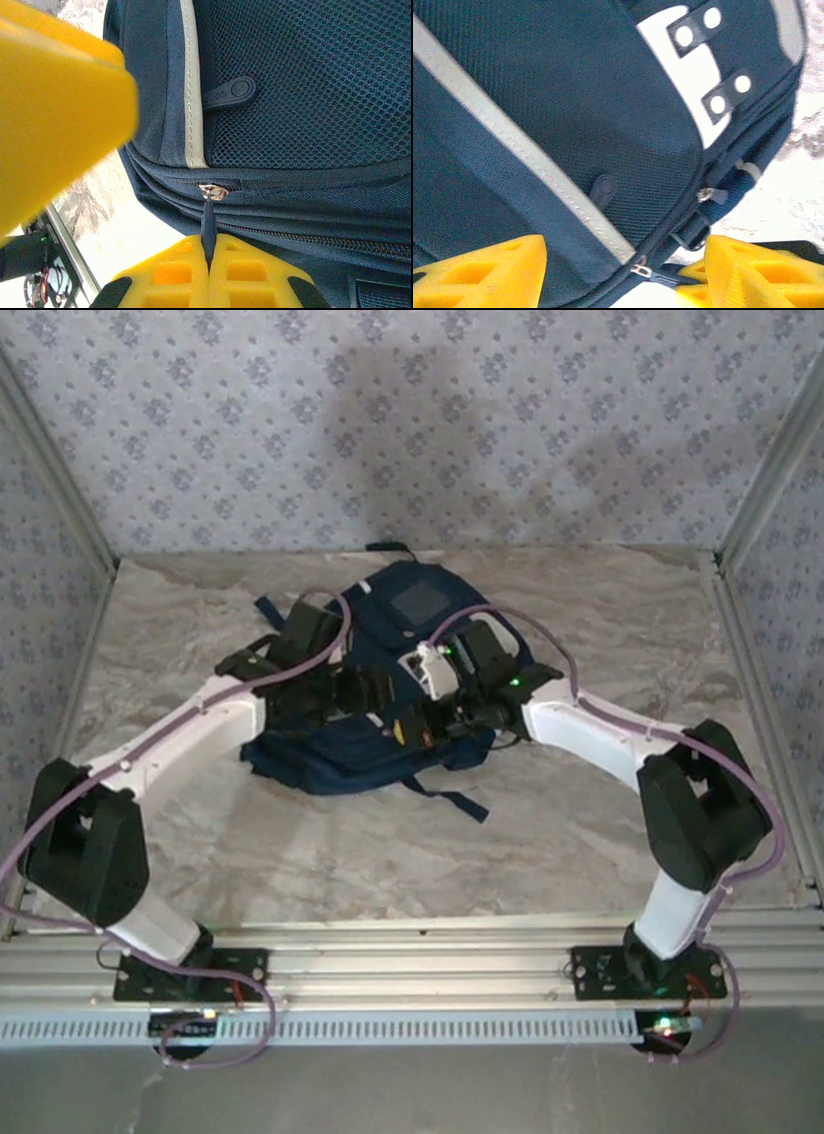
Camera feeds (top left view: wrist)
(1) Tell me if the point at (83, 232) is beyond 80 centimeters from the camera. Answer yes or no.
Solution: No.
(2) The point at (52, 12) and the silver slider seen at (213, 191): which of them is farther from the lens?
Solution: The point at (52, 12) is further away.
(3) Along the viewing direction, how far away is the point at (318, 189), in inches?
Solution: Its depth is about 3.6 inches.
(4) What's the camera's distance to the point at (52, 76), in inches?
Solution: I'd estimate 1.6 inches.
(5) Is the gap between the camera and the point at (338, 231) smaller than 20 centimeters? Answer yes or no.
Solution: Yes.
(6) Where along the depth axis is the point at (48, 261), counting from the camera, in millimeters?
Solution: It's roughly 392 millimeters from the lens.
